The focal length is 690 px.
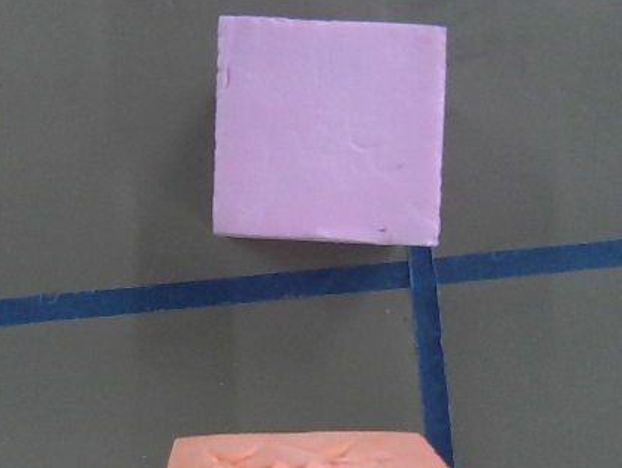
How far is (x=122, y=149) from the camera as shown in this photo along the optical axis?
0.243 metres

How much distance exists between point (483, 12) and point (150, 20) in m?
0.118

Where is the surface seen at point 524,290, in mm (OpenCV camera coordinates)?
(77, 21, 254)

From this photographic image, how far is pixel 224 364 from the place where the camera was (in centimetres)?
24.4

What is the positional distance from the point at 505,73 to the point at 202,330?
142 mm

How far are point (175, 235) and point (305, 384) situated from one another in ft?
0.232

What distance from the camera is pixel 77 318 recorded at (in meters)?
0.241

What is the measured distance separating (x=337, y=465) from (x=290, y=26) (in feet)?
0.380

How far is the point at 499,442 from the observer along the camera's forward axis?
25.2 centimetres

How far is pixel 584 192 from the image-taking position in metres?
0.256

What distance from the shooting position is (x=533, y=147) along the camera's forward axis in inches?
10.04

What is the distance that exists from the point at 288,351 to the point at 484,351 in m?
0.071

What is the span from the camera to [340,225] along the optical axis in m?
0.189

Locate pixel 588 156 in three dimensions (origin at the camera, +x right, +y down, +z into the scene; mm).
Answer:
(99, -28, 256)

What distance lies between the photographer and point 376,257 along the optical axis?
0.250 meters

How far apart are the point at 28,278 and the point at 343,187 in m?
0.124

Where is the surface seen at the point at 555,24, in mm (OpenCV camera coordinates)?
(87, -75, 256)

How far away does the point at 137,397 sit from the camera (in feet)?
0.793
